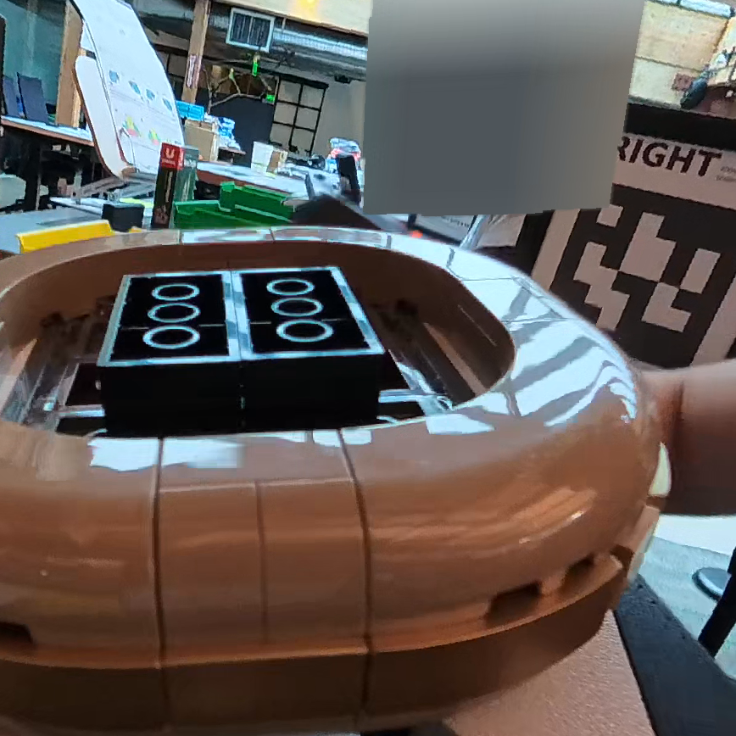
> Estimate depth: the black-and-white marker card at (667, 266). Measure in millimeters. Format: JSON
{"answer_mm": 724}
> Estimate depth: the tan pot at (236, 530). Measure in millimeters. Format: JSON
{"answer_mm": 53}
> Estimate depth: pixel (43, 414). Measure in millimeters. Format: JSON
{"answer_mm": 84}
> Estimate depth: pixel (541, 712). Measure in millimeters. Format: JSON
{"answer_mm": 70}
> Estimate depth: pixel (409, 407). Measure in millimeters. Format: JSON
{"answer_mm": 88}
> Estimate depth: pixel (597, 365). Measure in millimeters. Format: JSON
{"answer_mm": 80}
